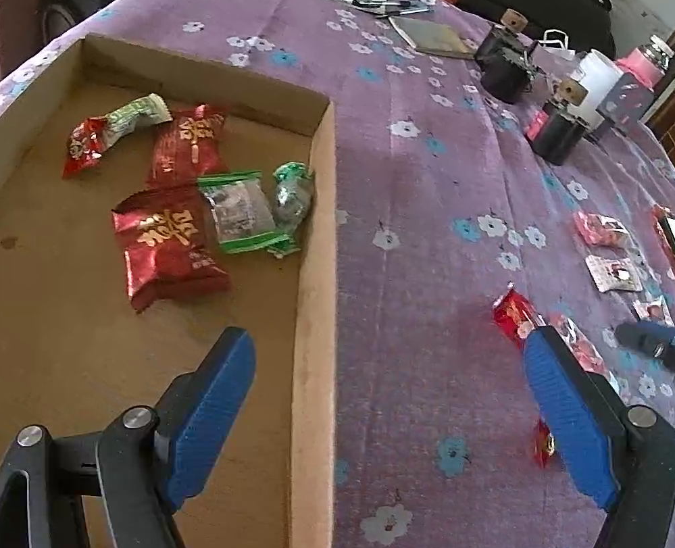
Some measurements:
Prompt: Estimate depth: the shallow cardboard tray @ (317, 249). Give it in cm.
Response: The shallow cardboard tray @ (317, 249) sits about 22.5 centimeters away.

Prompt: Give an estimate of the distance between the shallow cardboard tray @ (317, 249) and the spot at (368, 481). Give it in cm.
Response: Looks like 12.4 centimeters.

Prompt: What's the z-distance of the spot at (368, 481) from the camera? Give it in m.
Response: About 0.188 meters.

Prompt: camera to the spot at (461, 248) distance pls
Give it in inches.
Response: Looks like 11.6 inches.

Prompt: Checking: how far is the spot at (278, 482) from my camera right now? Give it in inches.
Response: The depth is 6.8 inches.

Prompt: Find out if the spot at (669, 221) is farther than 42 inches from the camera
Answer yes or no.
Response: No

